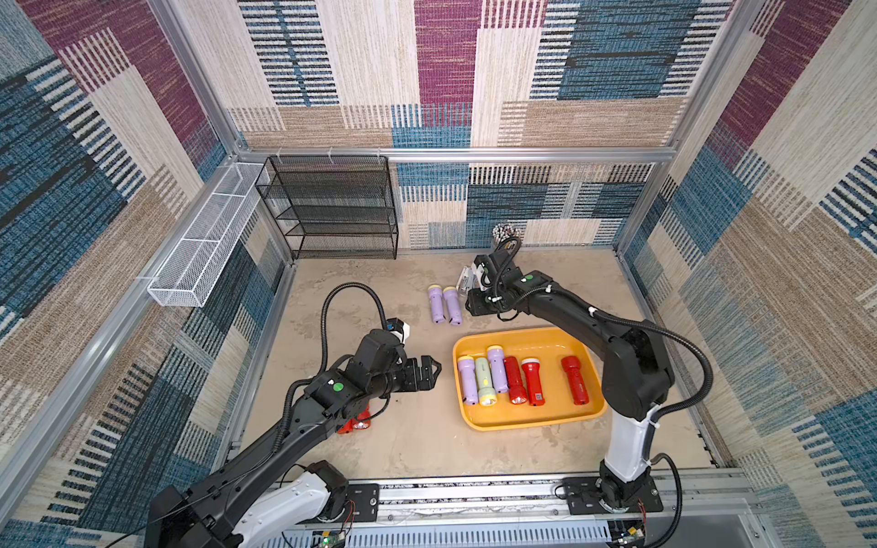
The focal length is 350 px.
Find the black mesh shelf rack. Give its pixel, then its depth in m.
(324, 204), 1.110 m
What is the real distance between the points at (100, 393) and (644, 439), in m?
0.913
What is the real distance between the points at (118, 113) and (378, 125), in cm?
51.5
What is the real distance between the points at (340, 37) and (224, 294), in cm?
67.9
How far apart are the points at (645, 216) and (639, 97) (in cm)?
38.9
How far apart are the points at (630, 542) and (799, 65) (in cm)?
96.9
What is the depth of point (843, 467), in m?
0.579
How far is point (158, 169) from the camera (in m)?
0.703
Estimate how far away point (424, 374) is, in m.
0.684
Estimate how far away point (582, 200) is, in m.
1.116
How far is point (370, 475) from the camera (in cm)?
79.1
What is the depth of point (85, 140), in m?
0.554
